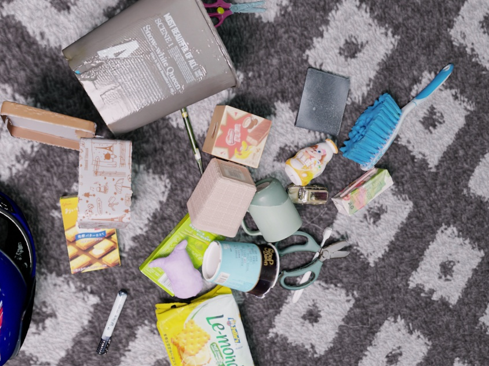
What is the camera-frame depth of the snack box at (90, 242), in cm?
96.0
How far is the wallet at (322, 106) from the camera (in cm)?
106.9
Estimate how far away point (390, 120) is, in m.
1.08
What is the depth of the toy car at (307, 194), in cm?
108.6
